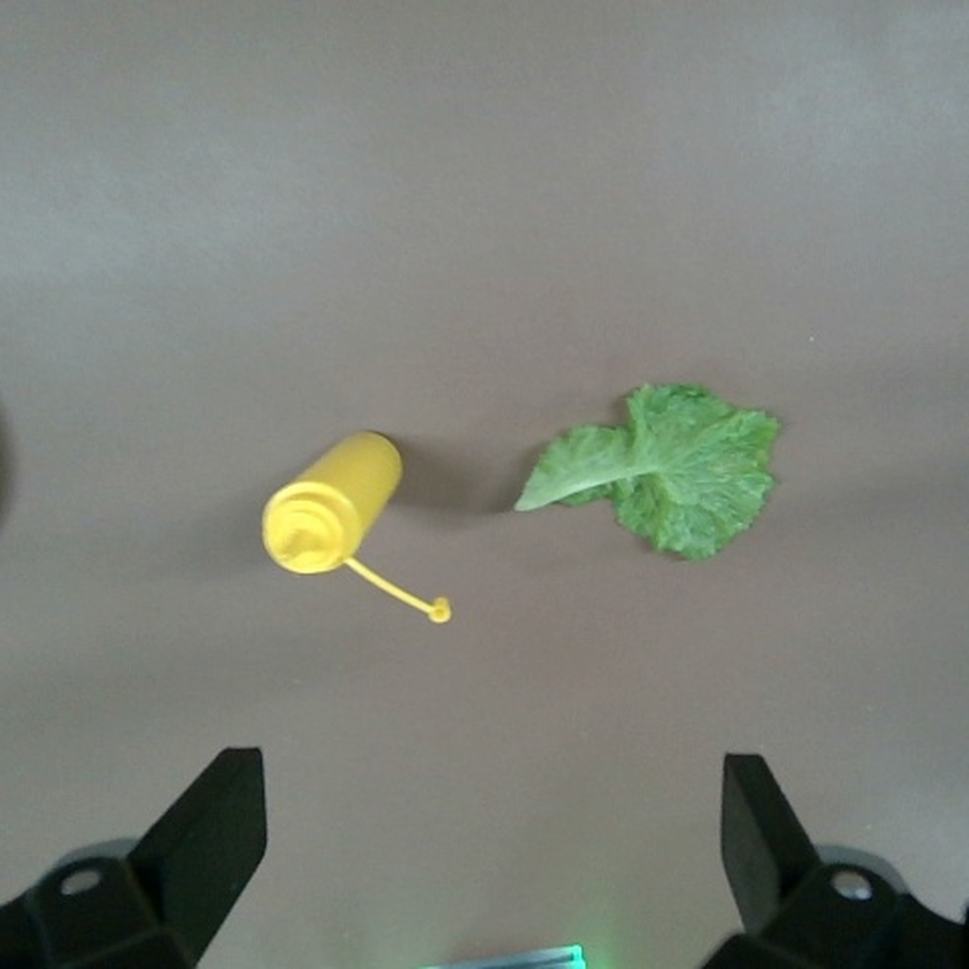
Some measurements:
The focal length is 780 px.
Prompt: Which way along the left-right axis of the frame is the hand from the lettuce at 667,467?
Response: Left

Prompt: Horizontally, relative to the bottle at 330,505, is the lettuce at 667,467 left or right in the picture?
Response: Right

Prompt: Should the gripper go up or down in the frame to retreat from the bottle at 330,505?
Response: Down

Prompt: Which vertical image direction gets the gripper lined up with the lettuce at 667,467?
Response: Up

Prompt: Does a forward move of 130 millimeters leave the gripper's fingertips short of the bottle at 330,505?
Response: Yes

